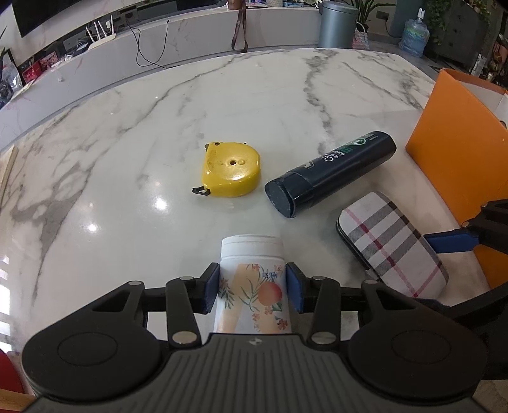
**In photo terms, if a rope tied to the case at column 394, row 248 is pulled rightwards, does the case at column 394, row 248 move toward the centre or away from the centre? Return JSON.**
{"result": "away from the centre"}

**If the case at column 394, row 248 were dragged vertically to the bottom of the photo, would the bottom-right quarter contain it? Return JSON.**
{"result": "yes"}

